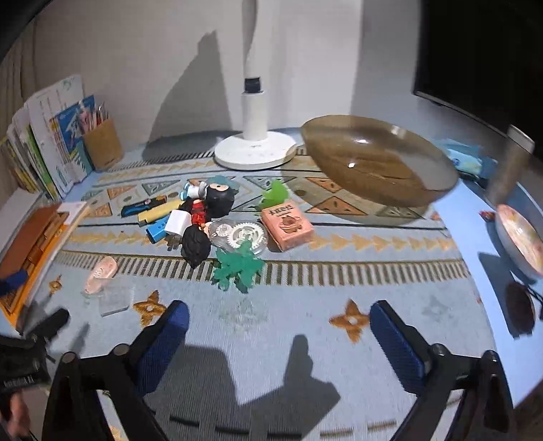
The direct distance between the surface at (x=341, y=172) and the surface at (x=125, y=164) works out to fifty centimetres.
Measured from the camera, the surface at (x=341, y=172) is twenty-five centimetres away.
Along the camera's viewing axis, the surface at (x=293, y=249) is twenty-four centimetres out.
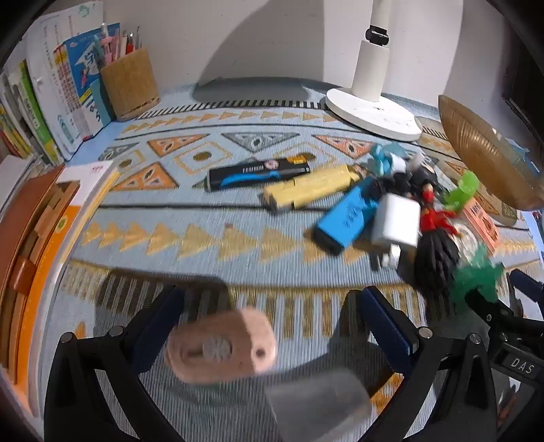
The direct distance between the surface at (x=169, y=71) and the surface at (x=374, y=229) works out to forty-four centimetres.
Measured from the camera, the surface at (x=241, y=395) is eight centimetres away.
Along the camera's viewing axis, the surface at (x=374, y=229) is twelve centimetres out.
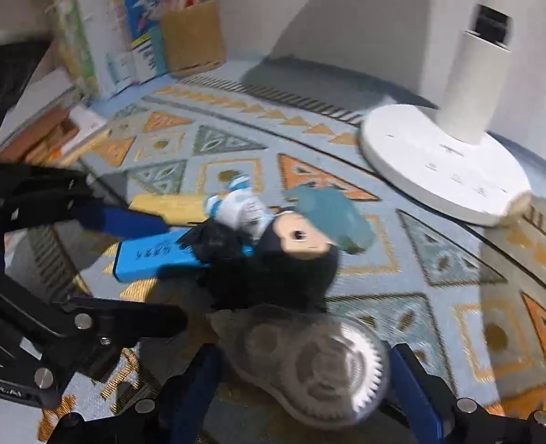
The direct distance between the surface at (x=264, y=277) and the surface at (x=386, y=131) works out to seventeen centimetres.
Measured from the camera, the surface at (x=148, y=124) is twenty-nine centimetres away.
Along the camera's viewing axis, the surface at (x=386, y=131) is twenty-one centimetres out.
